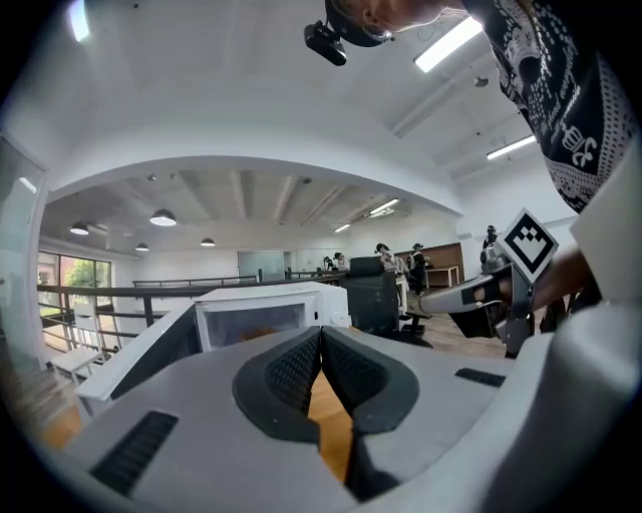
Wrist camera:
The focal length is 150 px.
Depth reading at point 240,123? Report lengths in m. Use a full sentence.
The camera is separated from point 240,123 by 1.21 m.
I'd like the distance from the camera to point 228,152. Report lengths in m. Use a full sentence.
Point 228,152 sits 1.14 m from the camera.
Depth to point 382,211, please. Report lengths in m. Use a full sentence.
Point 382,211 is at a depth of 4.92 m.
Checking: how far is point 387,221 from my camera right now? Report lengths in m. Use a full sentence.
The distance from the camera to point 387,221 is 5.60 m.
